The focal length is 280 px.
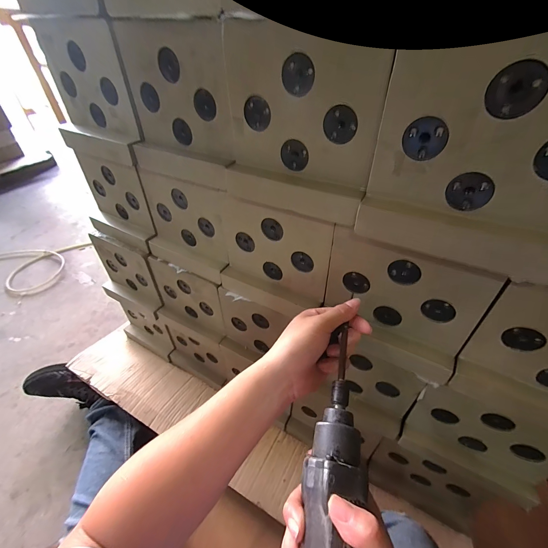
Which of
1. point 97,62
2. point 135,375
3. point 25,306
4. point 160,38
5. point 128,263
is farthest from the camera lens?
point 25,306

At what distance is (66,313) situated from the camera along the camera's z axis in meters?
1.08

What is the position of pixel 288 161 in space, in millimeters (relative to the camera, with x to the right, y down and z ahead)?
(17, -137, 342)

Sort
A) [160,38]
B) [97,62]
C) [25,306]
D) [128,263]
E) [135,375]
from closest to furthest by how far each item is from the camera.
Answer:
[160,38] < [97,62] < [128,263] < [135,375] < [25,306]

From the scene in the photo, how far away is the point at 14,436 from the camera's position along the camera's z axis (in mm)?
775

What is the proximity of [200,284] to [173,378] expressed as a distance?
36.1 centimetres

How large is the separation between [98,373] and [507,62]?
941 mm

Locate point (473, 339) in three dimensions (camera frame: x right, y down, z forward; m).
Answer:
(0.238, 0.078, 0.338)

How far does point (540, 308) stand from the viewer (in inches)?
11.05

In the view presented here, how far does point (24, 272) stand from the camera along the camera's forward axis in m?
1.29

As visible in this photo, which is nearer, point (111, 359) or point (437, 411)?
point (437, 411)

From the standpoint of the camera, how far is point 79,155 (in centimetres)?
53.0

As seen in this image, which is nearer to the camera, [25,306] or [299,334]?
[299,334]

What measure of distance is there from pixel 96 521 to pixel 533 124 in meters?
0.49

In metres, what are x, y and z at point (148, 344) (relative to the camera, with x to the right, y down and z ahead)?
(-0.367, 0.207, 0.826)

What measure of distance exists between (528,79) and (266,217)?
0.919 feet

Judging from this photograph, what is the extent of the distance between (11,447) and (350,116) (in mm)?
1100

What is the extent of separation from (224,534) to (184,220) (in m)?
0.65

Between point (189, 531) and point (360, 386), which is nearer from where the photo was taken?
point (189, 531)

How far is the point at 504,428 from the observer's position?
378 mm

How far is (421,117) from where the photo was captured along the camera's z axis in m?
0.24

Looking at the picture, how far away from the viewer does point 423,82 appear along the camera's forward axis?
0.23m

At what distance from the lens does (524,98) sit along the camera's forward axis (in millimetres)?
209
